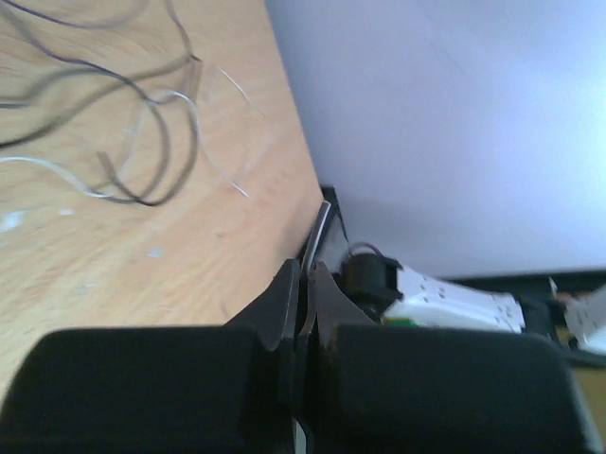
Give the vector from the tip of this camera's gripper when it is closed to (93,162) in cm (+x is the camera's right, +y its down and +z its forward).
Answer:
(-15.3, -6.7, 12.9)

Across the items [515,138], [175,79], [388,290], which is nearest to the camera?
[175,79]

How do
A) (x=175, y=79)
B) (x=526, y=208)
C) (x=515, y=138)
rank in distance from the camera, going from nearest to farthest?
(x=175, y=79) < (x=515, y=138) < (x=526, y=208)

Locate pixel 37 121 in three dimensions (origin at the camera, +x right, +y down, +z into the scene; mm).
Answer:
(-177, -70, 244)

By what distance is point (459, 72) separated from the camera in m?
0.639

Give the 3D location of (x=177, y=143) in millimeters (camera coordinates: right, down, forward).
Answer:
(-125, -83, 370)

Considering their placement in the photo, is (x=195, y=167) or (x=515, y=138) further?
(x=515, y=138)

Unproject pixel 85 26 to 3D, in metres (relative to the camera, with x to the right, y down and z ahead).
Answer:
(-0.170, -0.156, 0.287)

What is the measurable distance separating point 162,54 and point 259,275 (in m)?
0.279

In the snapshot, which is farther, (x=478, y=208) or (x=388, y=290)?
(x=478, y=208)

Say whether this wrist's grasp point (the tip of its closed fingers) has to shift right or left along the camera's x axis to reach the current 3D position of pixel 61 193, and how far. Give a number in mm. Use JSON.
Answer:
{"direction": "left", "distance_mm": 160}

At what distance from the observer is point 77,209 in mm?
262

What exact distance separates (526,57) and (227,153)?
0.520 metres

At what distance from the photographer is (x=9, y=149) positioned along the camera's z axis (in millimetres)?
226

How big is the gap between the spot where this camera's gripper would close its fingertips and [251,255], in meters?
0.330

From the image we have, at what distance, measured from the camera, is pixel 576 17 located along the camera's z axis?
0.556 metres

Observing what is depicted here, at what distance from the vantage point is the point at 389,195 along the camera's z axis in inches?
31.46

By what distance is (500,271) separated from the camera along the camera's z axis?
824 millimetres

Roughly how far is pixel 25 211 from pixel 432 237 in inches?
29.81

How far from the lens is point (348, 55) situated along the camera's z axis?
676 millimetres

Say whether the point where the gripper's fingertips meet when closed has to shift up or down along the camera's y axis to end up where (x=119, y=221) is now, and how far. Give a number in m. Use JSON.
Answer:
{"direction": "up", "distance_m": 0.021}

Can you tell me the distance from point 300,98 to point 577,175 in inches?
21.32

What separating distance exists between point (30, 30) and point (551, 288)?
0.918 m

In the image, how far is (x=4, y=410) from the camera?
3.0cm

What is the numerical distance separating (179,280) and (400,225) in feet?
1.943

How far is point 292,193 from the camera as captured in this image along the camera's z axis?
0.616 metres

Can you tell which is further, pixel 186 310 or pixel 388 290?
pixel 388 290
